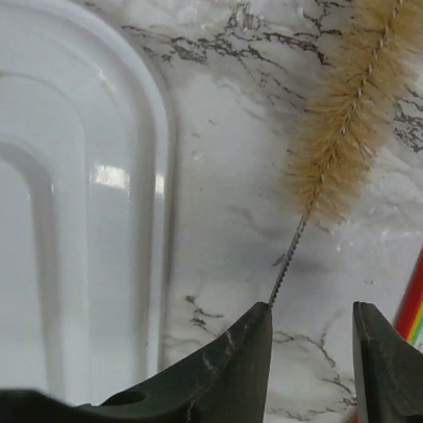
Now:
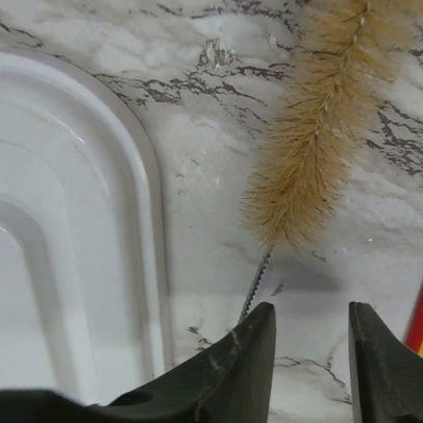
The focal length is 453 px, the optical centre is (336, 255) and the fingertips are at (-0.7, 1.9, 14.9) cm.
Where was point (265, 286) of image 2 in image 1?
[268, 254]
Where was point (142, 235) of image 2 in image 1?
[154, 191]
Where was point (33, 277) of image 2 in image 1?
[39, 230]
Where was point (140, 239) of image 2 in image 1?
[152, 194]
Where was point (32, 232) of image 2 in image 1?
[45, 182]
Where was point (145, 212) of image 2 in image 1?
[161, 167]
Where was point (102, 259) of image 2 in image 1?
[112, 213]
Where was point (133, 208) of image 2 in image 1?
[151, 162]
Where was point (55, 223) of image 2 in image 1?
[69, 172]
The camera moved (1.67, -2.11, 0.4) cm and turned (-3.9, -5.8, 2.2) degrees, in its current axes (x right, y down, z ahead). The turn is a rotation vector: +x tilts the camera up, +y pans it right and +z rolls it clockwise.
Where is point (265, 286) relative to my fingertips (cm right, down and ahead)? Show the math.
Match in image 1: (268, 254)
Lens distortion: small
With the camera's turn undone = (268, 254) rotated by (3.9, 5.8, -2.2) degrees = (314, 225)
Parallax in y = 225 - 286 = -61 px
Pixels from centre = 225 - 255 = -30 px
Depth = (focal length * move down - pixels from centre * move ahead) / parallax = (453 * (-2.11) - (-30) * 0.4) / (-61) = (-955.83 - (-12)) / (-61) = -943.83 / (-61) = 15.5 cm
Right of the camera = (x - centre x) * depth / focal length = (265 - 336) * 15.5 / 453 = -2.4 cm
Down from the camera = (y - centre y) * depth / focal length = (286 - 255) * 15.5 / 453 = 1.1 cm
Offset = (right, down, depth) - fingertips = (-2.4, 1.1, 15.5) - (-0.7, 1.9, 14.9) = (-1.7, -0.8, 0.6) cm
Between the fingers? maybe
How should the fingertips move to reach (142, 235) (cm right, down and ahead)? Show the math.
Match in image 1: (154, 191)
Lens distortion: small
With the camera's turn undone = (154, 191) rotated by (3.9, 5.8, -2.2) degrees = (201, 168)
Parallax in y = 168 - 235 = -67 px
Pixels from centre = 168 - 255 = -87 px
Depth = (focal length * move down - pixels from centre * move ahead) / parallax = (453 * (-2.11) - (-87) * 0.4) / (-67) = (-955.83 - (-34.8)) / (-67) = -921.03 / (-67) = 13.7 cm
Right of the camera = (x - centre x) * depth / focal length = (142 - 336) * 13.7 / 453 = -5.9 cm
Down from the camera = (y - centre y) * depth / focal length = (235 - 255) * 13.7 / 453 = -0.6 cm
Offset = (right, down, depth) - fingertips = (-5.9, -0.6, 13.7) - (-0.7, 1.9, 14.9) = (-5.2, -2.5, -1.2) cm
Between the fingers? no
